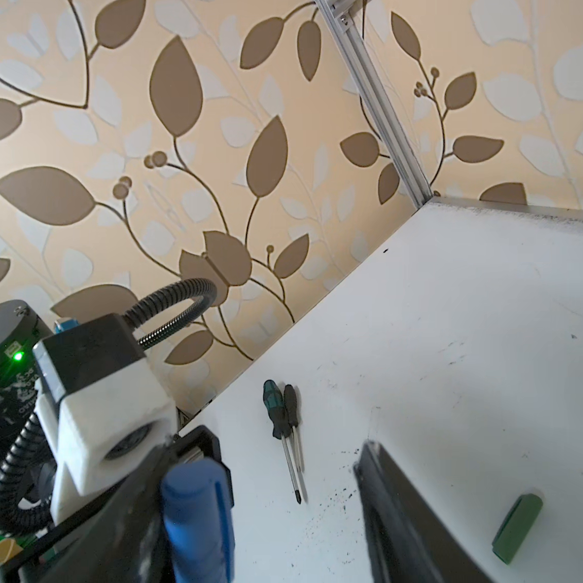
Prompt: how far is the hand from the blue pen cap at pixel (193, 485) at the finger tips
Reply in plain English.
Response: About 0.8 in straight-line.

